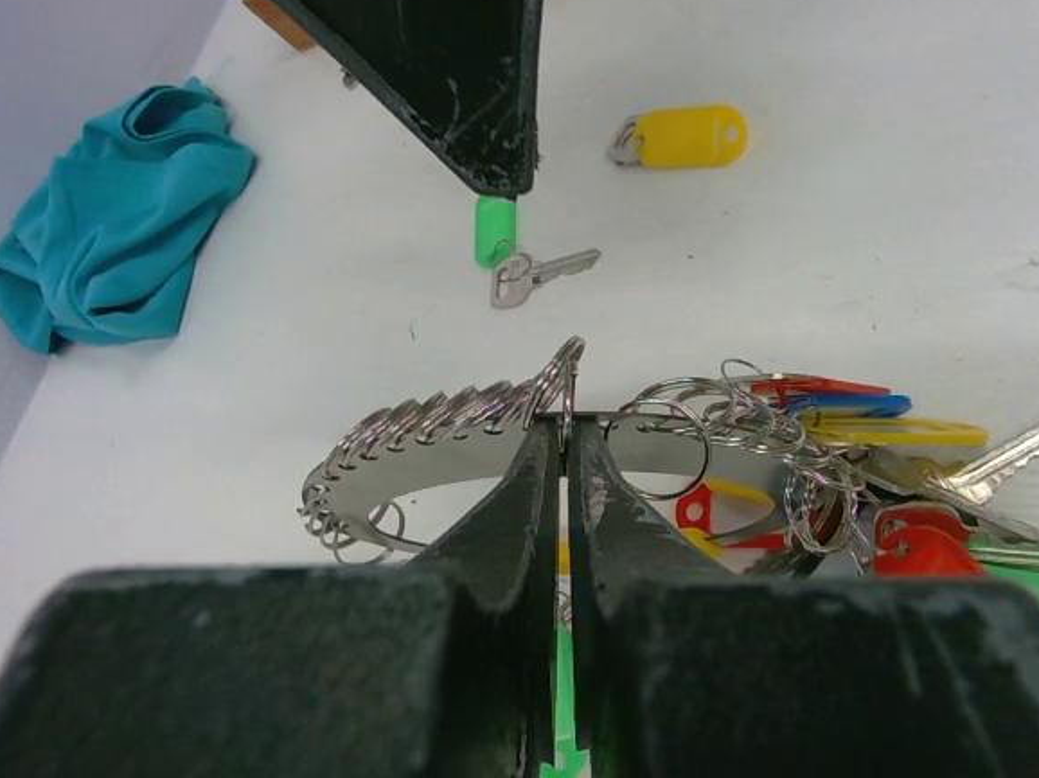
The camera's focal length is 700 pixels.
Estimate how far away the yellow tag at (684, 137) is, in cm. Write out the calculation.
True size ~ 4.3 cm
Edge pixels: (639, 139), (746, 135)
Apparent size = sqrt((746 - 639)**2 + (139 - 135)**2) = 107 px
Distance from the camera = focal length * true size / apparent size = 700 * 4.3 / 107 = 28.1 cm
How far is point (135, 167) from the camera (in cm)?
47.5
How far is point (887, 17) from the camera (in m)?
0.253
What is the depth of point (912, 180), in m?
0.223
